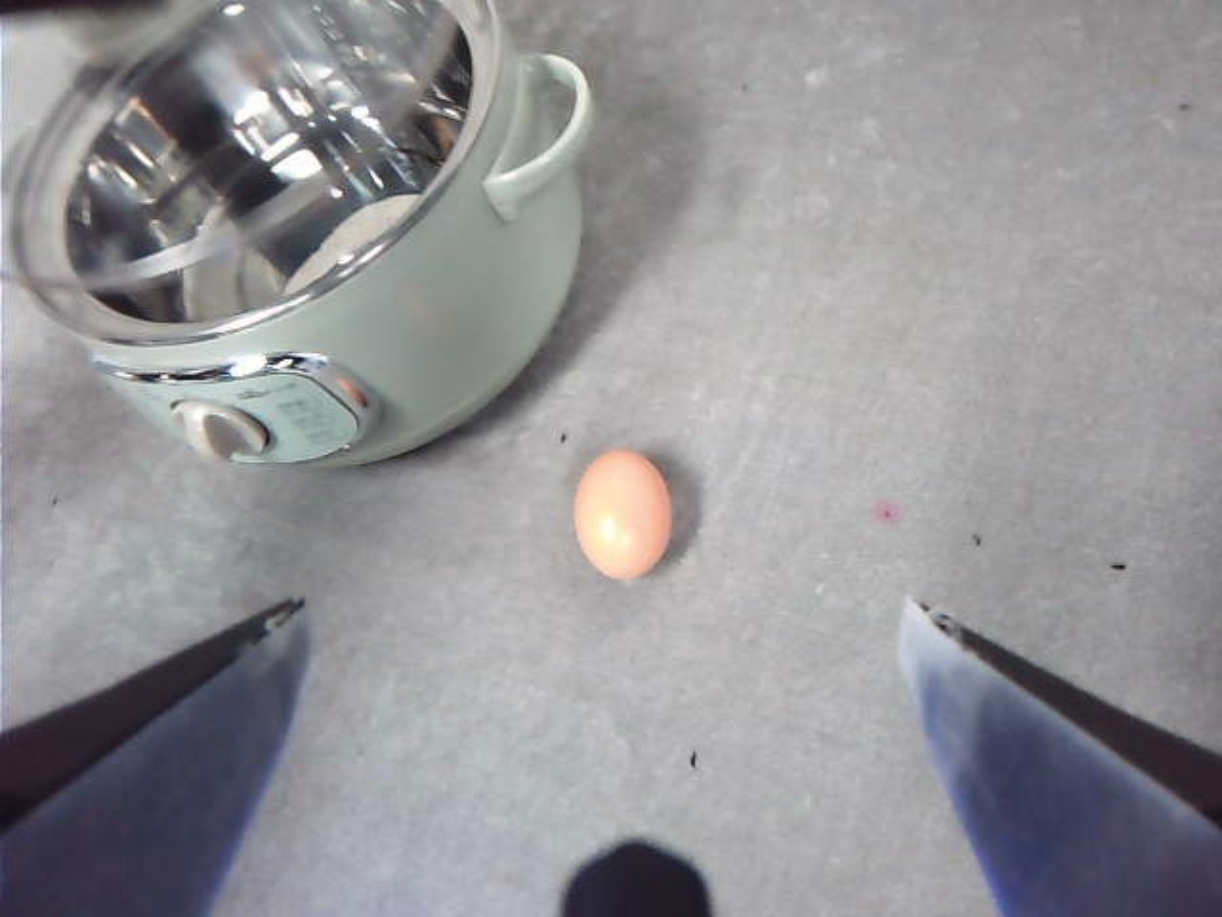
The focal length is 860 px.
> With the gripper camera view in mind, would the egg be narrower than 2 cm? True or false?
False.
> Someone wants to drag the egg to the pot near 384,325. Do they drag it right or left in the picture?
Left.
> If the robot picked up the pot near 384,325, which way would it have to carry it in the image to reach the lifted lid, down or up?
Up.
> To reach the egg, does the lifted lid need to go left or right, judging by the image?
Right.
> which way does the egg move in the image to get to the lifted lid, up or down?
Up.
